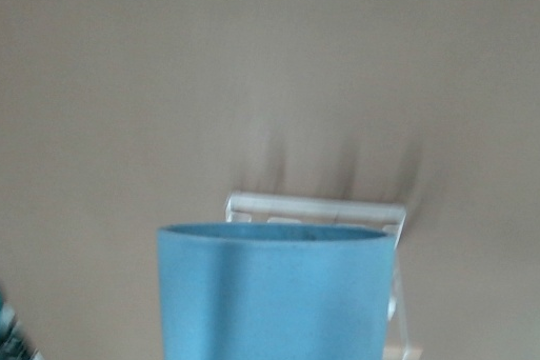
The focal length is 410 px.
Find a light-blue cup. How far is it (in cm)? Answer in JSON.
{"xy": [273, 307], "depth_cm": 10.0}
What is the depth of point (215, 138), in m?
0.477
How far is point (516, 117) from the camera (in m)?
0.443
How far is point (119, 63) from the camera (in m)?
0.427
